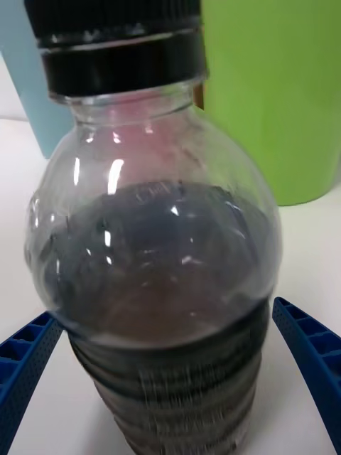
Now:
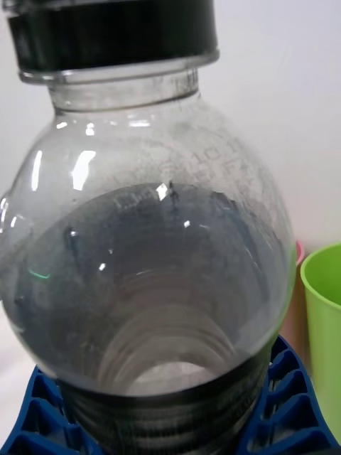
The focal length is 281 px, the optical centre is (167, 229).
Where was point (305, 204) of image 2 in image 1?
out of view
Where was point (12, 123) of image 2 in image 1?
out of view
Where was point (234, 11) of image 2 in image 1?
out of view
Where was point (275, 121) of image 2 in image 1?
out of view
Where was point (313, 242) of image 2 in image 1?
out of view
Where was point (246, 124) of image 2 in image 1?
out of view
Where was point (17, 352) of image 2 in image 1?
out of view
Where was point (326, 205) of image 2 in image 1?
out of view
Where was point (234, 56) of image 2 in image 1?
out of view
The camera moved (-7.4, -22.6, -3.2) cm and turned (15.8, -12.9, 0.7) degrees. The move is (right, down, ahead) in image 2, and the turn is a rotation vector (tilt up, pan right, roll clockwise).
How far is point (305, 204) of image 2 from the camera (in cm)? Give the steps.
Same point in image 1: out of view, so can't triangulate
Estimated depth ≈ 40.4 cm
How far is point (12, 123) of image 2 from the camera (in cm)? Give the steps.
Same point in image 1: out of view, so can't triangulate
Estimated depth ≈ 59.7 cm
